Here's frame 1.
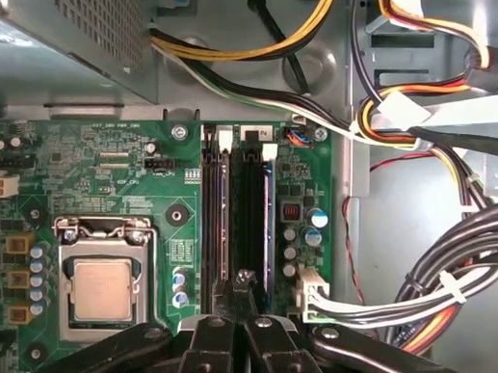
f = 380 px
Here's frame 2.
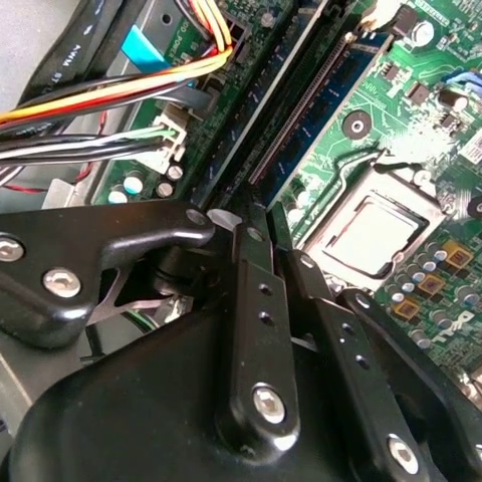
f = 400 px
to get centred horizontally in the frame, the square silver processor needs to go left.
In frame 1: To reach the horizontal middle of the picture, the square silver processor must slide right.
